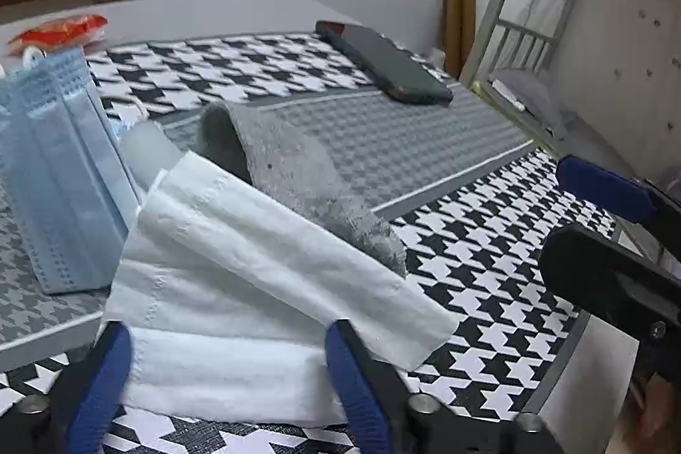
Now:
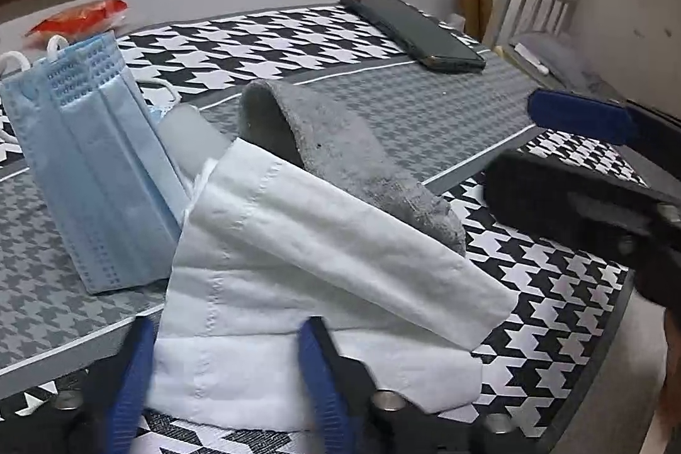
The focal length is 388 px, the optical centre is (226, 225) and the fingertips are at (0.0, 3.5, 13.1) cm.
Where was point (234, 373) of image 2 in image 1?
[172, 365]
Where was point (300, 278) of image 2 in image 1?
[238, 285]
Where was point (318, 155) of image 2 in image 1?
[268, 175]
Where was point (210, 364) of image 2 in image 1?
[149, 354]
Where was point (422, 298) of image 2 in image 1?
[360, 315]
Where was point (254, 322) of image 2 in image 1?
[193, 322]
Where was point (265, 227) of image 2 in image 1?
[207, 234]
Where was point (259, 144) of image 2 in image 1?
[210, 159]
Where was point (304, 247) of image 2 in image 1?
[243, 257]
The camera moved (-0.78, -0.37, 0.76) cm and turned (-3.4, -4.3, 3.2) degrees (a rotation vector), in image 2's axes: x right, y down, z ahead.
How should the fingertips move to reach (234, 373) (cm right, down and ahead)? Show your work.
In image 1: (172, 365)
Lens distortion: too large to triangulate
Estimated depth ≈ 11.2 cm
Right of the camera ≈ 0.2 cm
Down from the camera ≈ 4.5 cm
Offset = (right, down, depth) - fingertips = (0.2, 4.5, 11.2) - (0.0, 3.5, 13.1) = (0.2, 1.0, -1.9) cm
Between the fingers? yes
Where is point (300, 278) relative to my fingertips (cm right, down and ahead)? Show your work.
In image 1: (238, 285)
Lens distortion: small
Without the rotation = (238, 285) rotated by (3.4, 4.3, -3.2) degrees = (270, 260)
Disparity in x = 270 - 300 = -30 px
Pixels from centre = 270 - 226 = 44 px
Depth = (focal length · move right - pixels from centre · move ahead) / disparity = (388 · (-0.78) - 44 · 0.76) / (-30) = (-302.64 - 33.44) / (-30) = -336.08 / (-30) = 11.2 cm
Right of the camera = (x - centre x) · depth / focal length = (300 - 226) · 11.2 / 388 = 2.1 cm
Down from the camera = (y - centre y) · depth / focal length = (278 - 225) · 11.2 / 388 = 1.5 cm
Offset = (right, down, depth) - fingertips = (2.1, 1.5, 11.2) - (0.0, 3.5, 13.1) = (2.1, -2.0, -1.9) cm
Between the fingers? no
